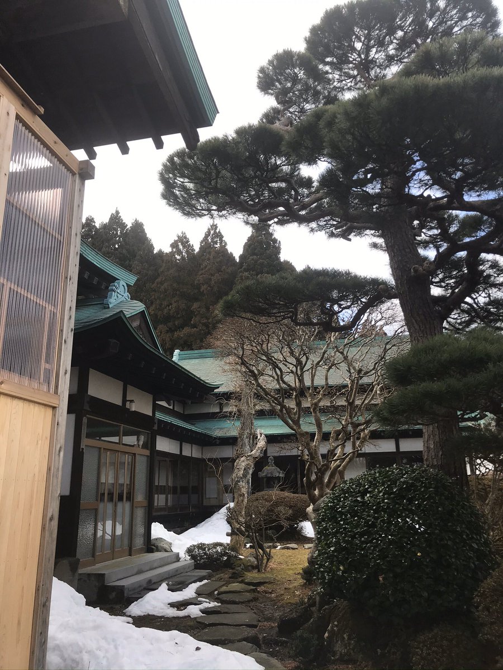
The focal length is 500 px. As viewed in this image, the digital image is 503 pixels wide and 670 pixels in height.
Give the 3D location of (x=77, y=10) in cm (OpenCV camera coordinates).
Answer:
(-117, -219, 335)

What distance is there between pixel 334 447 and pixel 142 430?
3917 mm

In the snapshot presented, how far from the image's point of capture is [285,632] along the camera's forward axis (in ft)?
17.4

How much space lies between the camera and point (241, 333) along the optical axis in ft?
36.7

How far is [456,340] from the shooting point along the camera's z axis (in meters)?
4.47

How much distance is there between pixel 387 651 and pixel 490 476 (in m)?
5.10

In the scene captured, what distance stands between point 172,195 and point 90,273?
252cm

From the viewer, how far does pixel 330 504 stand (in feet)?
17.1

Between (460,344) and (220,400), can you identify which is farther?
(220,400)

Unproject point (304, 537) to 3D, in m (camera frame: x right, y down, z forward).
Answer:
(1.47, 5.61, 13.72)

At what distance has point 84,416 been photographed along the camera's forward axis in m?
7.51

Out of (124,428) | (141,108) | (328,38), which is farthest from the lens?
(124,428)

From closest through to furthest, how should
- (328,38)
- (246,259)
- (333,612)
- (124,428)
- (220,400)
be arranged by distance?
(333,612) → (328,38) → (124,428) → (220,400) → (246,259)

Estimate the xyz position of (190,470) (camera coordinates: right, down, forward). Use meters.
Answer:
(-2.09, 4.69, 17.12)

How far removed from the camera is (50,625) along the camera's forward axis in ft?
13.9

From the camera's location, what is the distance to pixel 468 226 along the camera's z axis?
7469mm

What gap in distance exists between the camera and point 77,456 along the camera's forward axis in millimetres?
7328

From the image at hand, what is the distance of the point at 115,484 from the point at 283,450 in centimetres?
976

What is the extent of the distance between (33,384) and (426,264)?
191 inches

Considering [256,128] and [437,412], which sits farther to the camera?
[256,128]

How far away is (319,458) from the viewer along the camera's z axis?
7.43 meters

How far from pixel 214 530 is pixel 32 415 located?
508 inches
